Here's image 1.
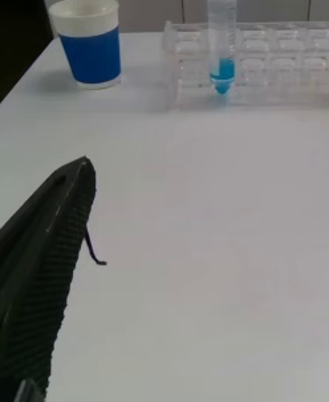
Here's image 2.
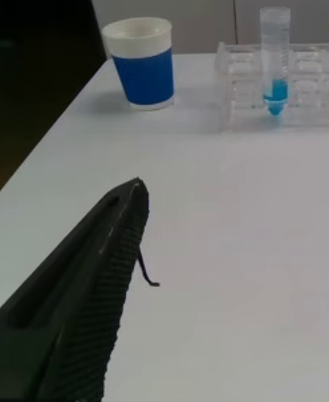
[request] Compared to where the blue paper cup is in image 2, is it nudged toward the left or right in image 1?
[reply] left
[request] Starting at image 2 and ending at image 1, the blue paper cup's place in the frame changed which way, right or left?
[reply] left
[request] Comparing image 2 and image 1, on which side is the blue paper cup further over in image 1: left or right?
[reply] left
